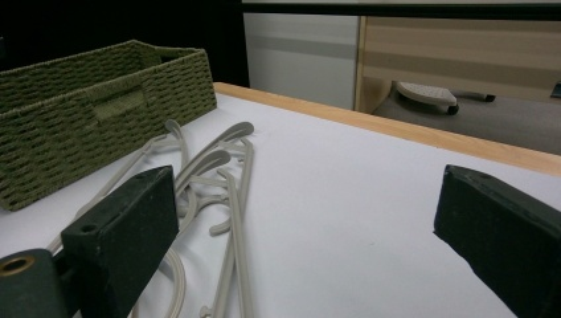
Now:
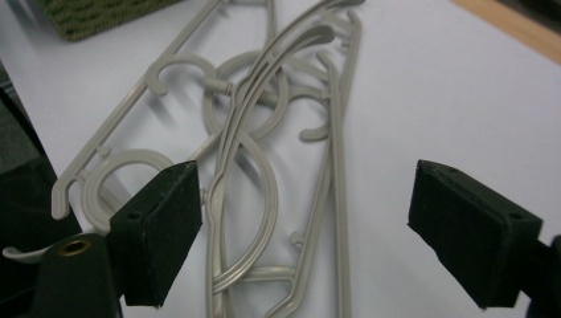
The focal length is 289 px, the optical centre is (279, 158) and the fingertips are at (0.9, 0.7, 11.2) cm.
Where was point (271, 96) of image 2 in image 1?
[183, 208]
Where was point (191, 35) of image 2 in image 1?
[118, 180]
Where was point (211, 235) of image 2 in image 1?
out of view
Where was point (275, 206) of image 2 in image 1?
[183, 288]
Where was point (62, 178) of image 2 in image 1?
out of view
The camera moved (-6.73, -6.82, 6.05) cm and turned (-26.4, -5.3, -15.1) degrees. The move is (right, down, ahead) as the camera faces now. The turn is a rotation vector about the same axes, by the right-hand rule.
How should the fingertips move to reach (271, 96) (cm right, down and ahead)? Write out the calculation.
Same point in image 1: (183, 208)
Lens distortion: small
Corrected for the turn = (183, 208) rotated by (26.4, 5.3, 15.1) degrees = (216, 49)
Shift in x = 216 - 271 = -55 px
Pixels from centre = 216 - 279 = -63 px
Depth = (focal length * move right - pixels from centre * move ahead) / shift = (289 * (-6.73) - (-63) * 6.05) / (-55) = (-1944.97 - (-381.15)) / (-55) = -1563.82 / (-55) = 28.4 cm
Right of the camera = (x - centre x) * depth / focal length = (271 - 279) * 28.4 / 289 = -0.8 cm
Down from the camera = (y - centre y) * depth / focal length = (96 - 158) * 28.4 / 289 = -6.1 cm
From the fingertips = (right, down, depth) - fingertips = (-0.8, -6.1, 28.4) - (0.9, 0.7, 11.2) = (-1.7, -6.8, 17.2) cm
Between the fingers? no
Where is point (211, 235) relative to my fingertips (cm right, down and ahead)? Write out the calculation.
Same point in image 1: out of view, so can't triangulate
Depth by eye ≈ 20.0 cm
Right of the camera = (x - centre x) * depth / focal length = (211 - 279) * 20.0 / 289 = -4.7 cm
Down from the camera = (y - centre y) * depth / focal length = (235 - 158) * 20.0 / 289 = 5.3 cm
From the fingertips = (right, down, depth) - fingertips = (-4.7, 5.3, 20.0) - (0.9, 0.7, 11.2) = (-5.6, 4.6, 8.8) cm
Between the fingers? no
